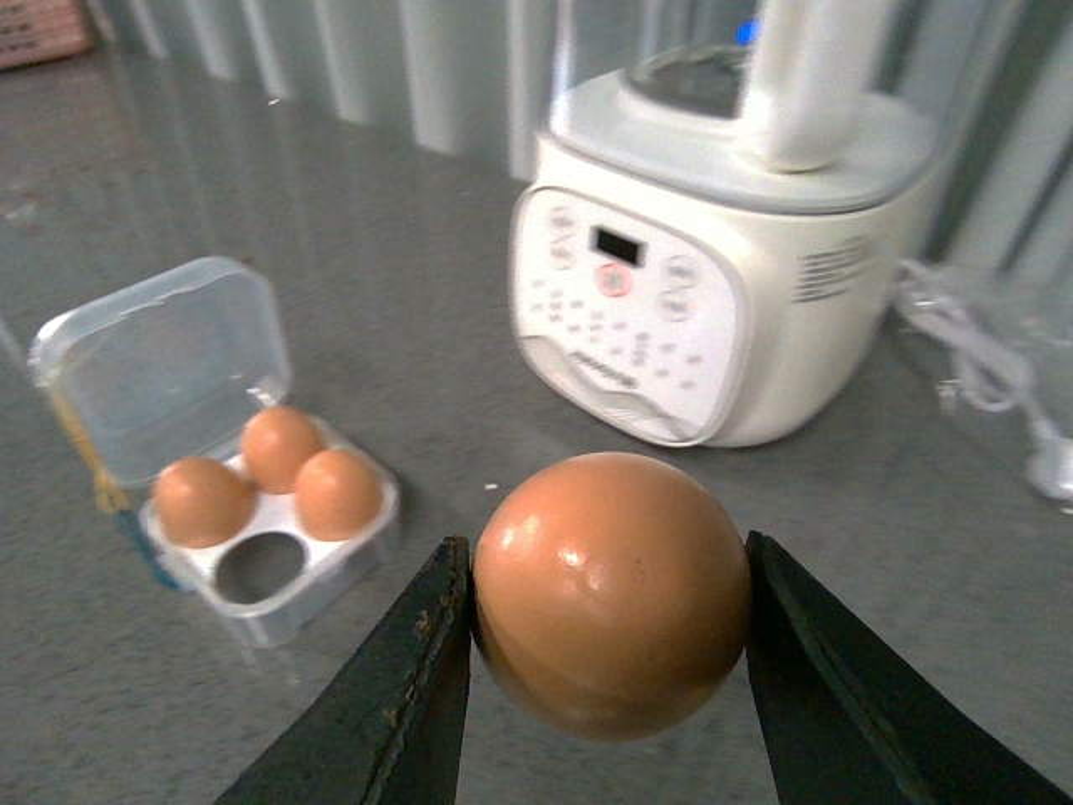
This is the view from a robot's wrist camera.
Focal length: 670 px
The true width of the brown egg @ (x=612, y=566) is four centimetres.
